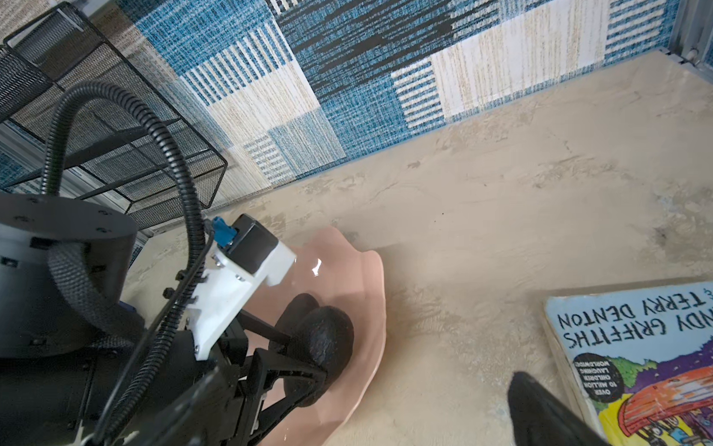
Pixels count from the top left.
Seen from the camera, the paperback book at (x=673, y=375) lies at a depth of 19.0 cm.
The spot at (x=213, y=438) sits 8.8 cm from the camera.
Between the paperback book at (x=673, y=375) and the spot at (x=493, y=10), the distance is 46.6 cm.
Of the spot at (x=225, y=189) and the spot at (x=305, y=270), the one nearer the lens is the spot at (x=305, y=270).
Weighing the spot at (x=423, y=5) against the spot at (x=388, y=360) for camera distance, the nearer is the spot at (x=388, y=360).
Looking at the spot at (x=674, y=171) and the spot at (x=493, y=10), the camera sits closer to the spot at (x=674, y=171).
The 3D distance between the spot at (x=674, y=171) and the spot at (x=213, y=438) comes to 45.8 cm.
